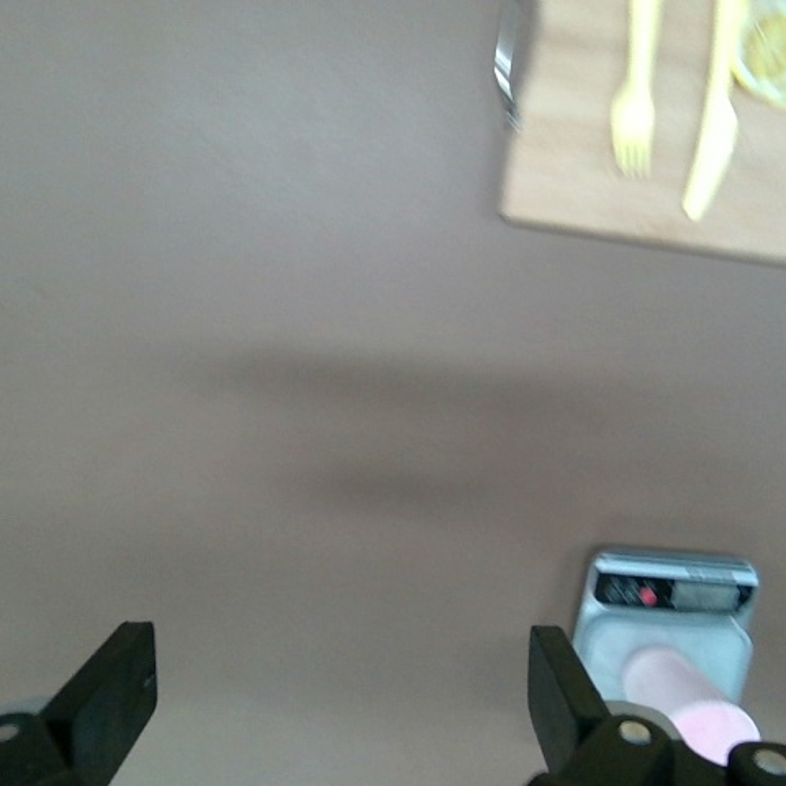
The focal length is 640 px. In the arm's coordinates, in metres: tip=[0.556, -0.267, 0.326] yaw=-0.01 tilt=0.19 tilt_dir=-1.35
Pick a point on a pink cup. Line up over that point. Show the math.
Pink cup: pixel (662, 680)
Where the gripper would land: (351, 362)
Gap right in the picture ≈ 0.230 m
Gap up in the picture ≈ -0.236 m
Picture right, in the arm's axes = (cos(yaw), sin(yaw)) = (cos(-0.01), sin(-0.01)) = (1.000, -0.010)
Picture up, in the arm's axes = (-sin(yaw), cos(yaw)) = (0.010, 1.000)
Move = gap right × picture right + gap up × picture up = 0.230 × (1.000, -0.010) + (-0.236) × (0.010, 1.000) = (0.228, -0.238) m
New position = tip + move = (0.556, -0.267) + (0.228, -0.238) = (0.784, -0.505) m
Length of the move = √(0.228² + (-0.238)²) = 0.330 m
Lined up to begin with (within 0.02 m)? 0.330 ≥ 0.02, so no
